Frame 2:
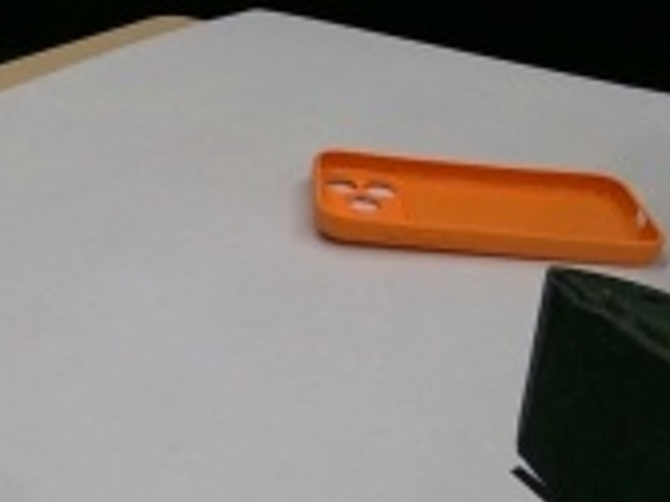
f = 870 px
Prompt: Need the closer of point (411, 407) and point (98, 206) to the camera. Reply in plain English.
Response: Between point (411, 407) and point (98, 206), the one closer to the camera is point (411, 407).

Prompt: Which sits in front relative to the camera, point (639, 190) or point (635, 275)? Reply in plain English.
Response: Between point (639, 190) and point (635, 275), the one closer to the camera is point (635, 275).

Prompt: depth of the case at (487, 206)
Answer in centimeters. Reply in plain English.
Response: The depth of the case at (487, 206) is 45.6 cm.

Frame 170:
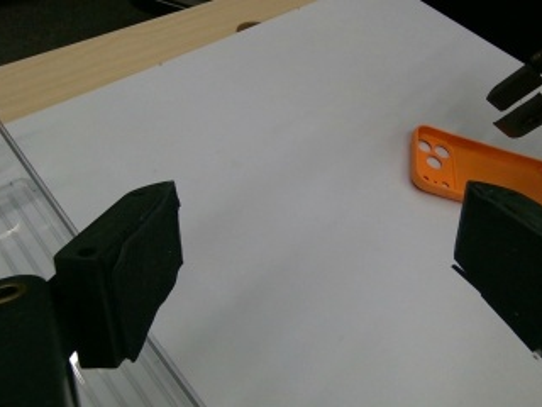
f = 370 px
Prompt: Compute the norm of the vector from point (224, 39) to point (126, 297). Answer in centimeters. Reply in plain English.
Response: Measured point to point, point (224, 39) and point (126, 297) are 38.9 cm apart.

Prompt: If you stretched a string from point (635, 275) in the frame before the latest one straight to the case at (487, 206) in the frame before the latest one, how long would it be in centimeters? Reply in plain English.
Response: The distance from point (635, 275) in the frame before the latest one to the case at (487, 206) in the frame before the latest one is 7.5 cm.

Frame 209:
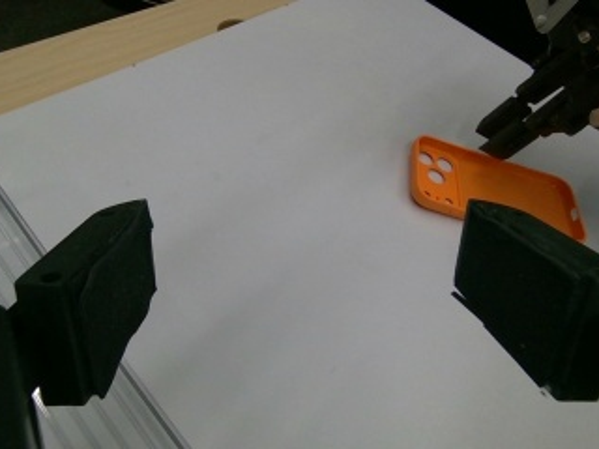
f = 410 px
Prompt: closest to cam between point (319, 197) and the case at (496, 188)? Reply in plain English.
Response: Weighing point (319, 197) against the case at (496, 188) for camera distance, the nearer is point (319, 197).

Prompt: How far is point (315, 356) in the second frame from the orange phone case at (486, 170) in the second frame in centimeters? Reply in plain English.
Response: The real-world distance between point (315, 356) in the second frame and the orange phone case at (486, 170) in the second frame is approximately 25.1 cm.

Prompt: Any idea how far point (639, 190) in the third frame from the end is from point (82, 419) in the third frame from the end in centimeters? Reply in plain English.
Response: The distance of point (639, 190) in the third frame from the end from point (82, 419) in the third frame from the end is about 32.9 cm.

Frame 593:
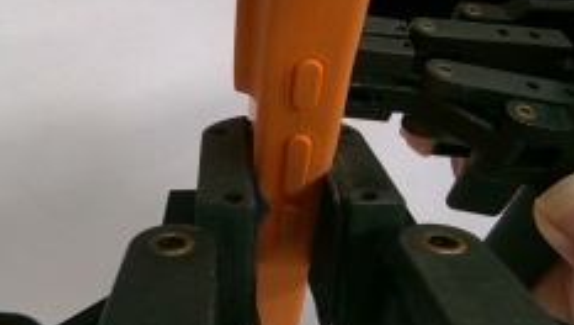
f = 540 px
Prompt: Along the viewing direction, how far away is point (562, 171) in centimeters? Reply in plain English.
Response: Seen from the camera, point (562, 171) lies at a depth of 14.1 cm.

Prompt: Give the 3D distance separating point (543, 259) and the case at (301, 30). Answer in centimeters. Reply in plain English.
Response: From point (543, 259) to the case at (301, 30) it is 16.4 cm.

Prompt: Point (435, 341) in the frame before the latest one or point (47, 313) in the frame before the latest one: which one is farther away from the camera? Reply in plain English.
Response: In terms of distance to the camera, between point (435, 341) in the frame before the latest one and point (47, 313) in the frame before the latest one the larger belongs to point (435, 341) in the frame before the latest one.

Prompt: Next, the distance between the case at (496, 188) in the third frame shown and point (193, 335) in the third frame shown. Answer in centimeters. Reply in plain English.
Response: The straight-line distance between the case at (496, 188) in the third frame shown and point (193, 335) in the third frame shown is 28.7 cm.

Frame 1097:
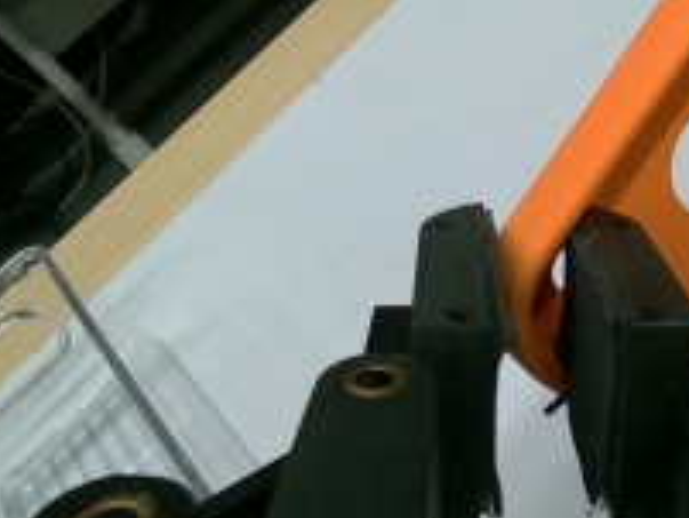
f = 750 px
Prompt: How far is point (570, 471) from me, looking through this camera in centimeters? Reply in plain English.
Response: From the viewpoint of this photo, point (570, 471) is 22.9 cm away.

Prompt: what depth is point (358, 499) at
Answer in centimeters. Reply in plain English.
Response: The picture puts point (358, 499) at a depth of 5.9 cm.

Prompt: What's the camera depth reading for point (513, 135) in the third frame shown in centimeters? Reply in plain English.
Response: Seen from the camera, point (513, 135) in the third frame shown lies at a depth of 33.7 cm.

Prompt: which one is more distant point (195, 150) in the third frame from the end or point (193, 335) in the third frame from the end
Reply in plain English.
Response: Checking point (195, 150) in the third frame from the end against point (193, 335) in the third frame from the end, the farther from the camera turns out to be point (195, 150) in the third frame from the end.

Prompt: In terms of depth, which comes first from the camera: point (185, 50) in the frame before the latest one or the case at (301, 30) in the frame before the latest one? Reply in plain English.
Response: Between point (185, 50) in the frame before the latest one and the case at (301, 30) in the frame before the latest one, the one closer to the camera is the case at (301, 30) in the frame before the latest one.

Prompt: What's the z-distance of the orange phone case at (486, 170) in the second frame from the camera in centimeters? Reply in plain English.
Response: Relative to the camera, the orange phone case at (486, 170) in the second frame sits at a depth of 34.5 cm.

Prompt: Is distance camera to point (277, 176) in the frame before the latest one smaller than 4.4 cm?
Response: No

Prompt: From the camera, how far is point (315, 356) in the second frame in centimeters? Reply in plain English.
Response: Point (315, 356) in the second frame has a depth from the camera of 23.3 cm.

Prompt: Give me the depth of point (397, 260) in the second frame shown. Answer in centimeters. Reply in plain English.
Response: Seen from the camera, point (397, 260) in the second frame shown lies at a depth of 28.0 cm.

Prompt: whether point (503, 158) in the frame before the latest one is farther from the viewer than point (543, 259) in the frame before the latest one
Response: No

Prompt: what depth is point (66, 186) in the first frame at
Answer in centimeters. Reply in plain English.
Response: The depth of point (66, 186) in the first frame is 43.4 cm.

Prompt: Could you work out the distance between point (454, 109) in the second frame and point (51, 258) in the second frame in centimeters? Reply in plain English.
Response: Point (51, 258) in the second frame lies at a distance from point (454, 109) in the second frame of about 40.3 cm.

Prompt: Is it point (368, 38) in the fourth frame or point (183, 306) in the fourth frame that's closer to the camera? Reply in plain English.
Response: Point (368, 38) in the fourth frame and point (183, 306) in the fourth frame differ in depth, and the closer of them is point (183, 306) in the fourth frame.

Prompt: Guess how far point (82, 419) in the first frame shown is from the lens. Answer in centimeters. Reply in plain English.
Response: By my estimate, point (82, 419) in the first frame shown is 28.3 cm from the camera.

